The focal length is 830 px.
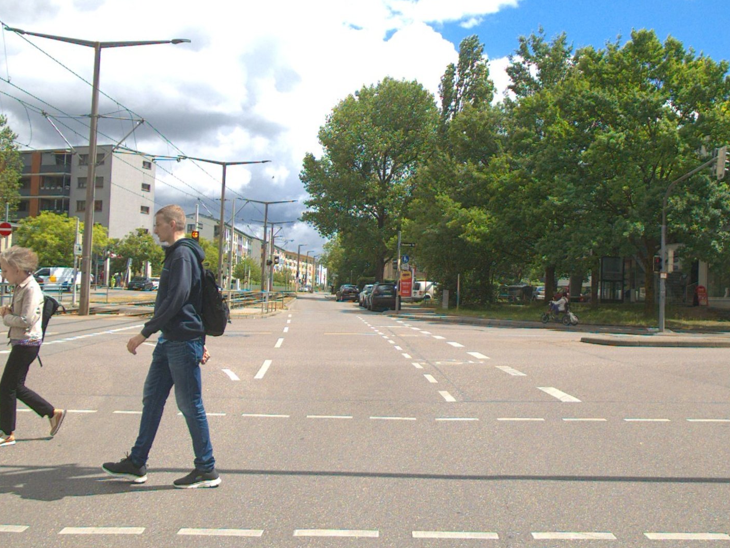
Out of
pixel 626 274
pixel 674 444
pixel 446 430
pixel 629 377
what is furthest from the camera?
pixel 626 274

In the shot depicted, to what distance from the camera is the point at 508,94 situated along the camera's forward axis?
52.5 meters

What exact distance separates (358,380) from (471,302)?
35.8m

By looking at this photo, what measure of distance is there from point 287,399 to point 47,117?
960 inches

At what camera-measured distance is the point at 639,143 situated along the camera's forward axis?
122 feet

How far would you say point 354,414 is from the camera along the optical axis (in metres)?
9.42

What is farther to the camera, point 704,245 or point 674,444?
point 704,245

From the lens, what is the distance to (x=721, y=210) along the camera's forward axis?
3432 cm

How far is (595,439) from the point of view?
798cm

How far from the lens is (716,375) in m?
13.5

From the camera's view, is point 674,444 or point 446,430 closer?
point 674,444

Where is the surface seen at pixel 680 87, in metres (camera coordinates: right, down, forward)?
(13.57, -7.65, 35.49)

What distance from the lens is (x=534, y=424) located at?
864 centimetres

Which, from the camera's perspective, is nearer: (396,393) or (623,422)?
(623,422)

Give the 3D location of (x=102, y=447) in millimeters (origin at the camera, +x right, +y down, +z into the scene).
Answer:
(-2290, 1442, 7359)

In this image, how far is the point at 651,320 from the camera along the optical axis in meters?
34.8

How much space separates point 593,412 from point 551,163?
2781cm

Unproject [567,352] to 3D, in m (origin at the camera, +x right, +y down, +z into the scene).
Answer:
(4.36, 1.62, 17.90)

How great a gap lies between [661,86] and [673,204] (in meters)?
8.26

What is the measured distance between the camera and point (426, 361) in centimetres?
1574

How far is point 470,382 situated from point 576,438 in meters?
4.46

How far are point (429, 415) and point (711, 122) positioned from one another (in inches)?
1101

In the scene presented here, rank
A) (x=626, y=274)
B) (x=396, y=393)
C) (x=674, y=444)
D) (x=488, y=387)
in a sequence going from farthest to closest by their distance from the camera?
1. (x=626, y=274)
2. (x=488, y=387)
3. (x=396, y=393)
4. (x=674, y=444)
